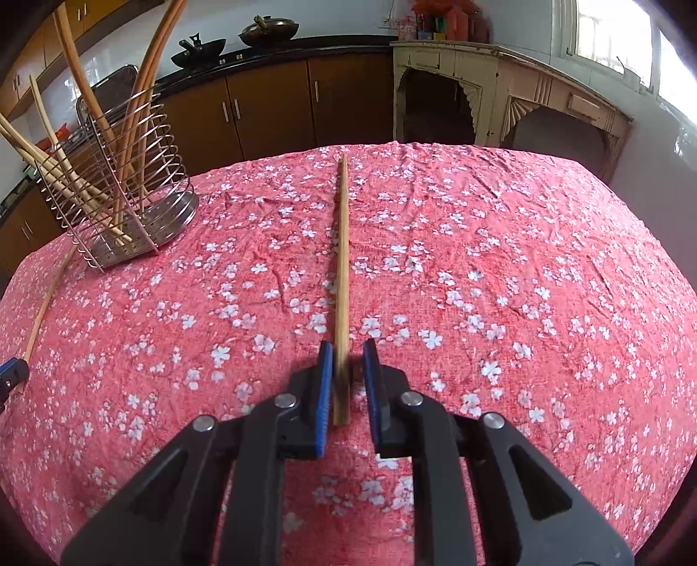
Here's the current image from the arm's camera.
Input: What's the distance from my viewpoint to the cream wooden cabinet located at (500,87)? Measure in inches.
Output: 15.8 inches
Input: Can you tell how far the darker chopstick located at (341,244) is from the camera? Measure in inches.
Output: 6.8 inches
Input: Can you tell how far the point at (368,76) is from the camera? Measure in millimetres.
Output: 949 millimetres
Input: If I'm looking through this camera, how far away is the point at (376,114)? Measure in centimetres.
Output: 111.1 centimetres
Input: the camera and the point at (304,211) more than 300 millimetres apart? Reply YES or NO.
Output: NO
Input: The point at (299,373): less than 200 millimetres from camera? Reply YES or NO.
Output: YES
